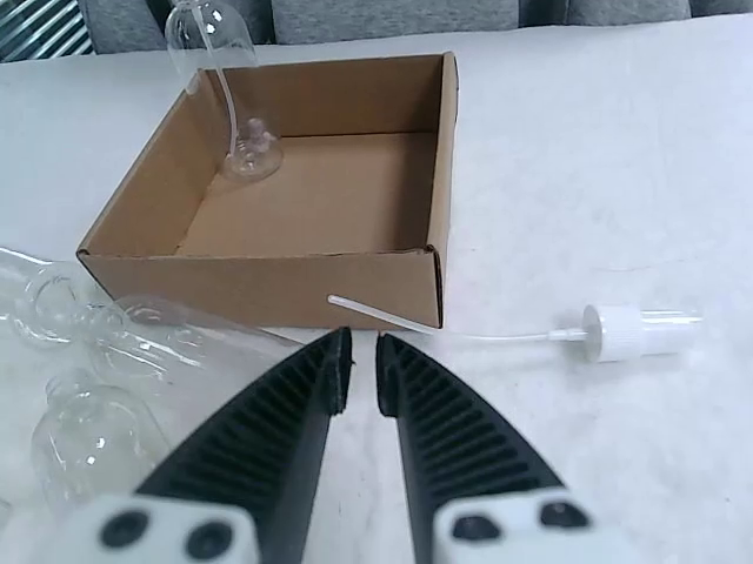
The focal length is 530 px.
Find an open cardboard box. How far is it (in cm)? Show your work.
Pixel: (270, 287)
Edges: (120, 185), (450, 192)
Apparent size = √((450 − 120)² + (192 − 185)²) = 330 px
Real size ≈ 14.7 cm
Distance from the camera = focal length × real size ÷ apparent size = 530 × 14.7 ÷ 330 = 23.6 cm
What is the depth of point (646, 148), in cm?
29.6
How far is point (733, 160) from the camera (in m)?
0.281
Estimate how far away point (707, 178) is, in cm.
27.5
